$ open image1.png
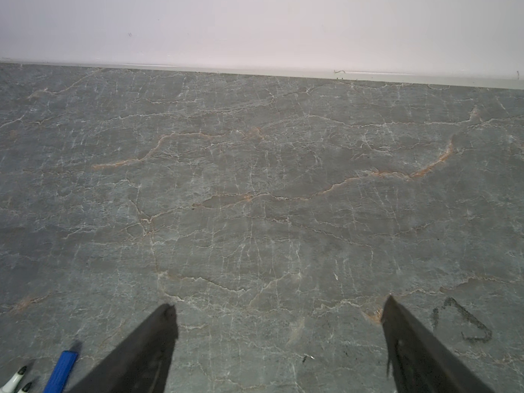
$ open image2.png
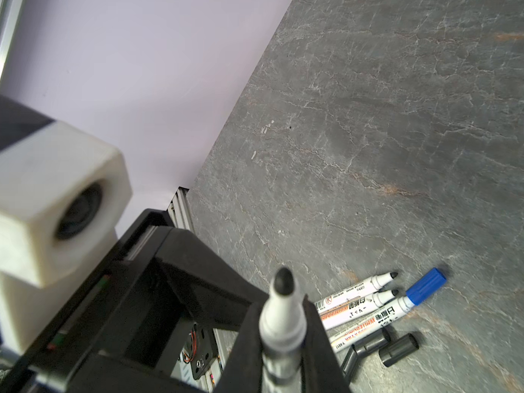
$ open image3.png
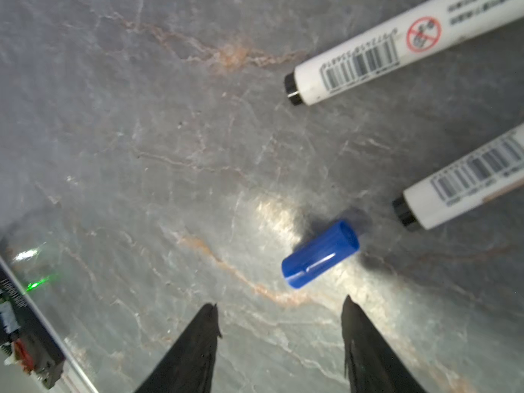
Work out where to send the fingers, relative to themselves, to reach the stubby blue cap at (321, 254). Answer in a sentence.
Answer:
Using the gripper's own axes, the move from the fingertips to the stubby blue cap at (321, 254) is 0.018 meters to the right, 0.012 meters up and 0.018 meters forward.
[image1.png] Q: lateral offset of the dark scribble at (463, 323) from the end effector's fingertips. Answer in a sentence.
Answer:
The off-center distance of the dark scribble at (463, 323) from the gripper centerline is 0.169 meters to the right.
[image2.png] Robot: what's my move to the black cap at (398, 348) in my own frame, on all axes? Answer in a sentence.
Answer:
Seen from the gripper's frame, the fingertips reach the black cap at (398, 348) by moving 0.106 meters to the right, 0.145 meters down and 0.073 meters forward.
